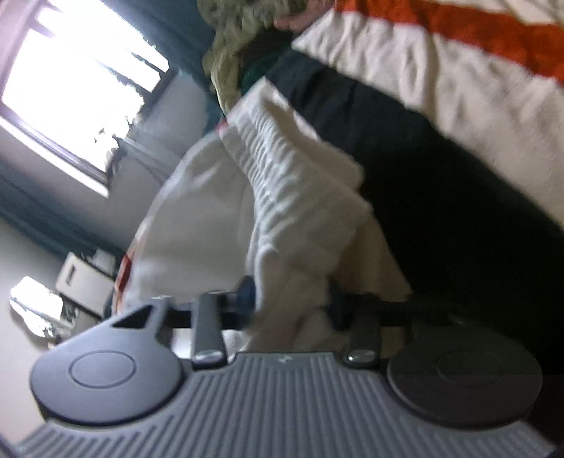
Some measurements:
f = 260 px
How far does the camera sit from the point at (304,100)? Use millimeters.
352
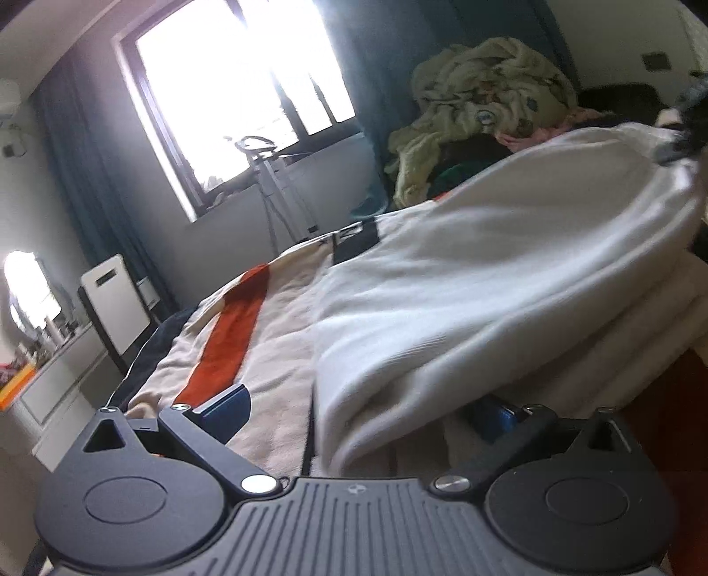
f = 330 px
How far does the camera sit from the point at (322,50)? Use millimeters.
1374
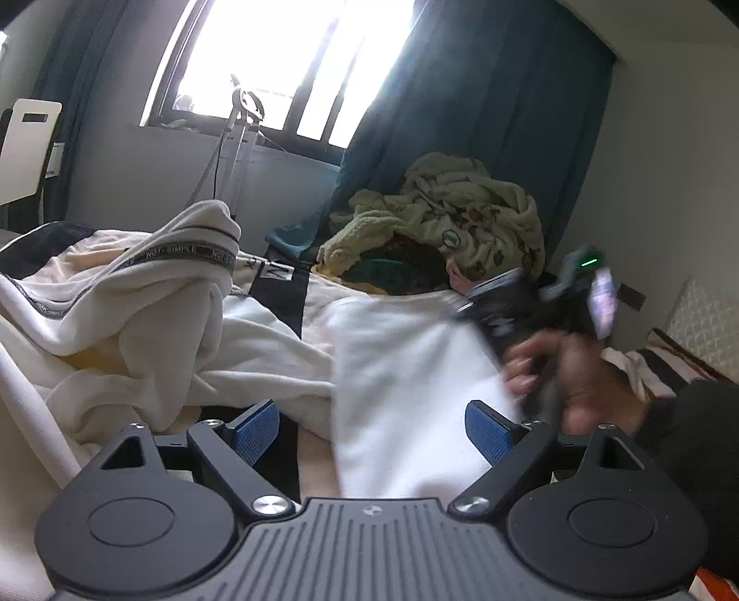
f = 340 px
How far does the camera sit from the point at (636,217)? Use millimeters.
1384
